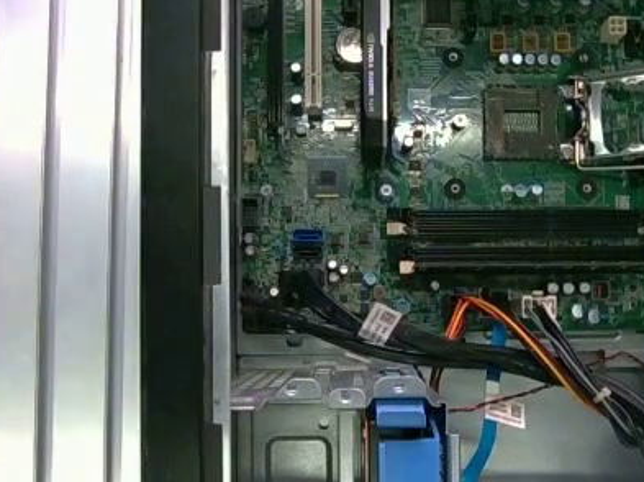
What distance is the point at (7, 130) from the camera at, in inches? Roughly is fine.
16 in
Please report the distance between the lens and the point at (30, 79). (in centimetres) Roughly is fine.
41 cm
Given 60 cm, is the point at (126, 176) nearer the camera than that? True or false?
true
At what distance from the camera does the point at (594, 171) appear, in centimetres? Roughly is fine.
37 cm
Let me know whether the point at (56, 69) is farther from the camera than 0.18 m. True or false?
true
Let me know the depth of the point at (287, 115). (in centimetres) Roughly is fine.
37 cm
